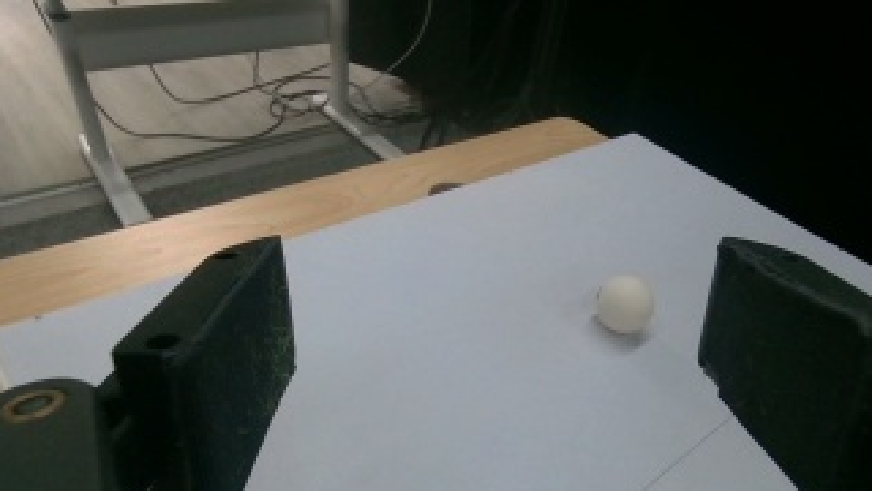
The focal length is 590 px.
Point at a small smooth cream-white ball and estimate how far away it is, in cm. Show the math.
Position in the image: (628, 293)
Edge pixels: (625, 274), (625, 331)
Size in pixels = 331 - 274 = 57 px
Actual size ≈ 3.9 cm
Distance = focal length · actual size / size in pixels = 590 · 3.9 / 57 = 40.4 cm
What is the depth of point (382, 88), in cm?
237.5
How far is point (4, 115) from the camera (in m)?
1.83
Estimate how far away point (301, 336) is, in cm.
37.3
